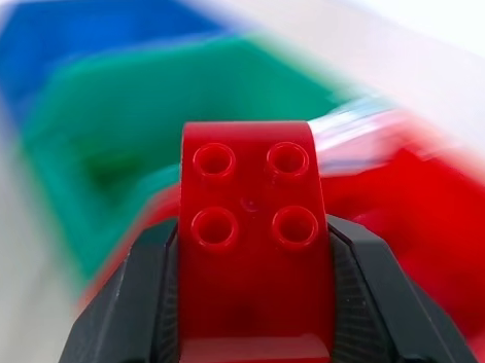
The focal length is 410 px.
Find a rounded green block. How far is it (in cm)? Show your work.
Pixel: (81, 133)
Opposite edges: (45, 195), (265, 43)
Apparent span = √((265 − 45)² + (195 − 43)²) = 267 px
Physical span ≈ 16.7 cm
Depth = focal length × physical span ÷ apparent span = 410 × 16.7 ÷ 267 = 25.6 cm
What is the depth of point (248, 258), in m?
0.079
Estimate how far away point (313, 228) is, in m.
0.080
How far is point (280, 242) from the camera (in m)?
0.079
